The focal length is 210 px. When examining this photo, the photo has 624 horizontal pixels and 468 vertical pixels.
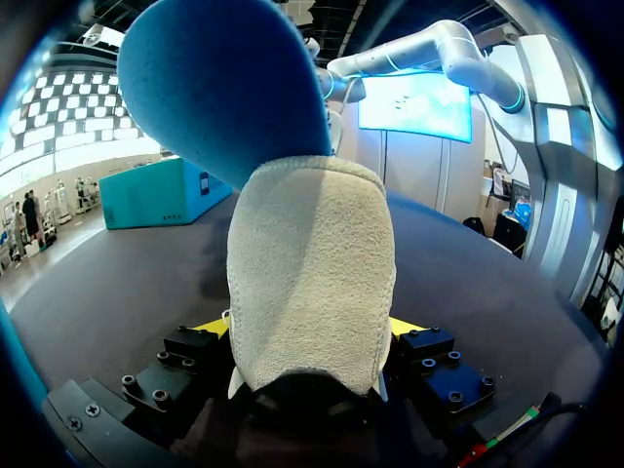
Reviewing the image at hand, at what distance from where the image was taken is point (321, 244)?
66 mm

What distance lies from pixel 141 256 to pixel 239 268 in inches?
11.51

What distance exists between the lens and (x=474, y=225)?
191.8cm

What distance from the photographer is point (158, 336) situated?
0.399 feet

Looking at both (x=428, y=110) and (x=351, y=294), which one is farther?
(x=428, y=110)

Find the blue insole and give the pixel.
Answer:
(235, 88)

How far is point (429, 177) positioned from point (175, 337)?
2.610 m

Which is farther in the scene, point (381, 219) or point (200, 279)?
point (200, 279)

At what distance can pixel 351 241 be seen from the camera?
0.067 metres

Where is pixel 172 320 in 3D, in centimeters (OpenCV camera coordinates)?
(-12.3, 7.2, 14.3)

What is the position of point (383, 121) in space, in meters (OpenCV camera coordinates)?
(0.657, -1.048, 1.540)

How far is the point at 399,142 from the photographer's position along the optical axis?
1939mm

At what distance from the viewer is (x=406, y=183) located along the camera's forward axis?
6.990ft

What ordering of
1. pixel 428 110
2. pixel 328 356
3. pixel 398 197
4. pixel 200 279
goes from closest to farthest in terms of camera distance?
pixel 328 356
pixel 200 279
pixel 398 197
pixel 428 110

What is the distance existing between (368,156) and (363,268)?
2237 millimetres

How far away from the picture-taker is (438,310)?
0.530 feet

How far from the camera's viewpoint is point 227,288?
0.646 feet

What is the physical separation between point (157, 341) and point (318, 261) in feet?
0.511
